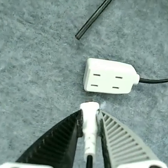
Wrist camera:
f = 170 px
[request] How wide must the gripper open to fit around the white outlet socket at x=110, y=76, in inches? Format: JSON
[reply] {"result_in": 1.3}
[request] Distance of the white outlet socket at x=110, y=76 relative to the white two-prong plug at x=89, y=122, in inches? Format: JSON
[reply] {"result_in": 2.2}
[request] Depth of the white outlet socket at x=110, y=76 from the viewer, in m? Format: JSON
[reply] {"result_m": 0.166}
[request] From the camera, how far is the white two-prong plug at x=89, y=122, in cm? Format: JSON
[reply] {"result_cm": 12.9}
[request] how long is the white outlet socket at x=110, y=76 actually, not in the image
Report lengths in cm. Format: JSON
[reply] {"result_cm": 5.7}
